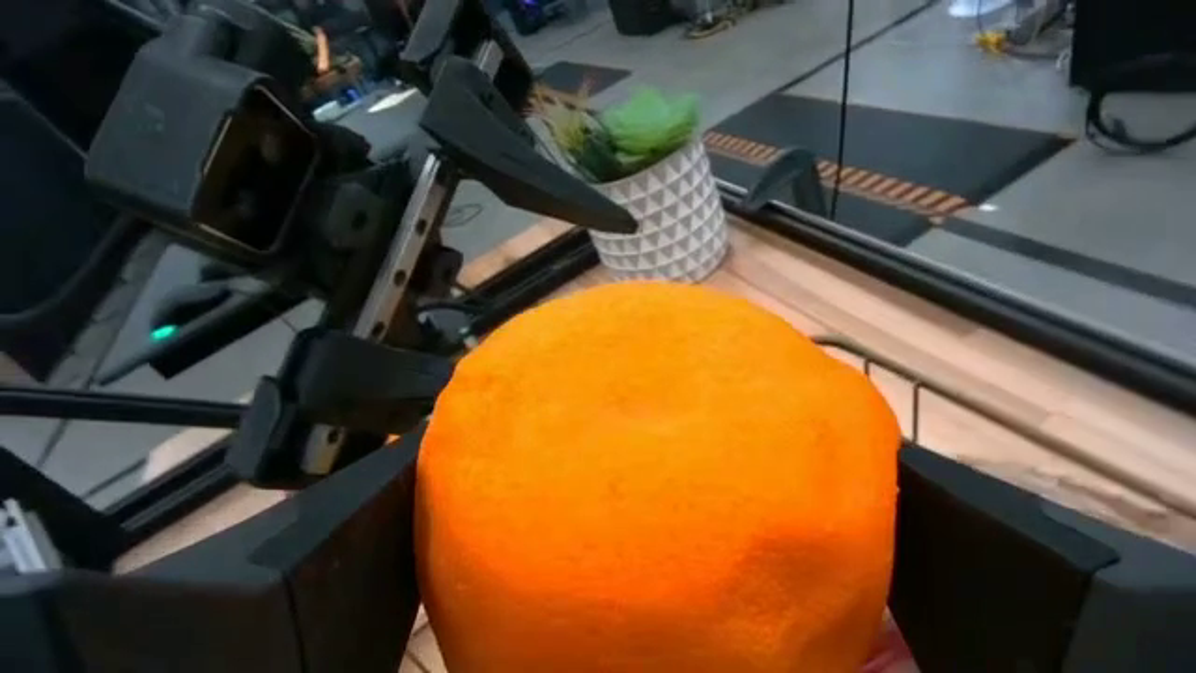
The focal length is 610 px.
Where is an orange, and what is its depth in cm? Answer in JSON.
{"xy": [658, 479], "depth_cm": 7.1}
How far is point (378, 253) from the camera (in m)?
0.208
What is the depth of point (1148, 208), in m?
1.490
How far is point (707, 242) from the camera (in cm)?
56.2
